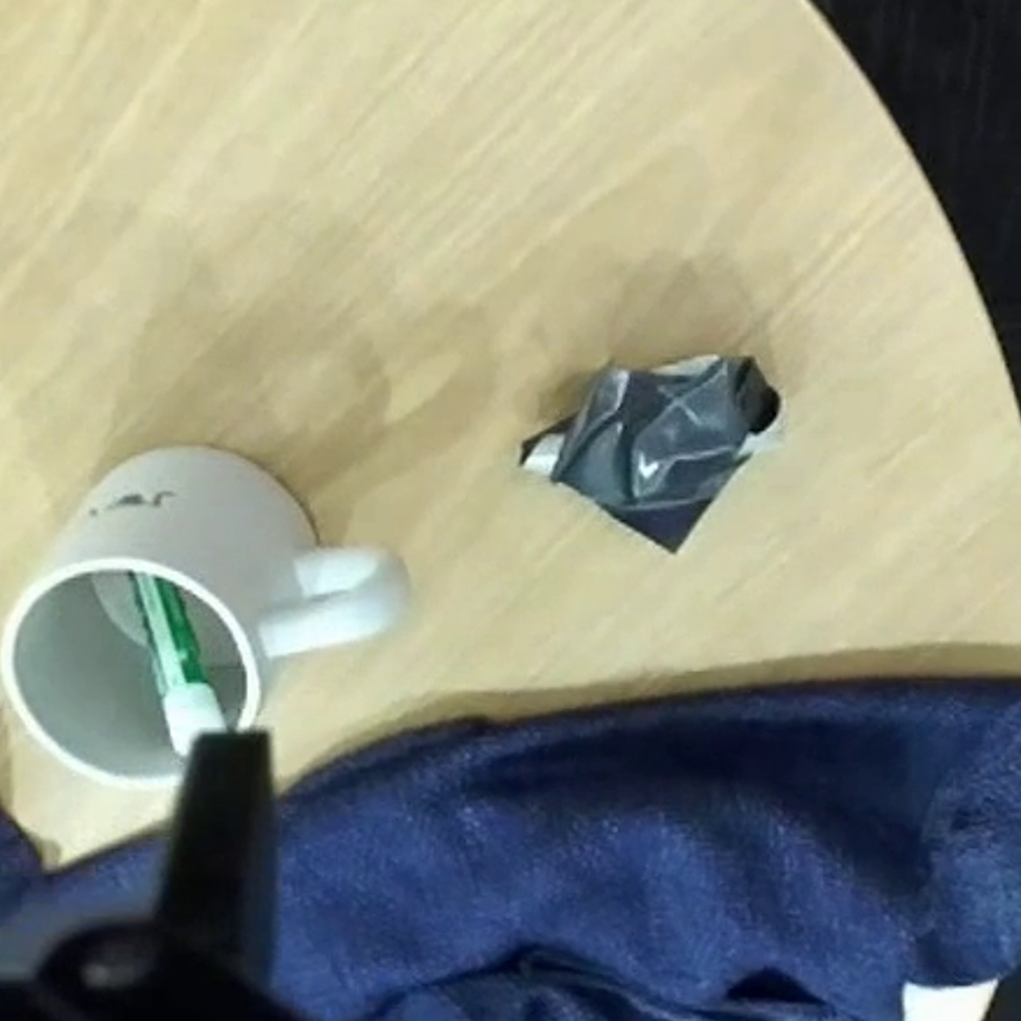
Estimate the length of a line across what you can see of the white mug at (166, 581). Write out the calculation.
True span ~ 10.2 cm
Endpoints: (97, 484), (260, 711)
Apparent span = sqrt((260 - 97)**2 + (711 - 484)**2) = 279 px
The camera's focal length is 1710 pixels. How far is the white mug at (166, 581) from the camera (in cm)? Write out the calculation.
Distance from the camera = focal length * true span / apparent span = 1710 * 10.2 / 279 = 62.5 cm
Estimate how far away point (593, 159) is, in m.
0.595
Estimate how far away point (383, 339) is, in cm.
62.8
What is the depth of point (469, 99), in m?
0.589
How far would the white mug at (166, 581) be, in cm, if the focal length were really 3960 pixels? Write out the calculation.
Distance from the camera = focal length * true span / apparent span = 3960 * 10.2 / 279 = 144.8 cm
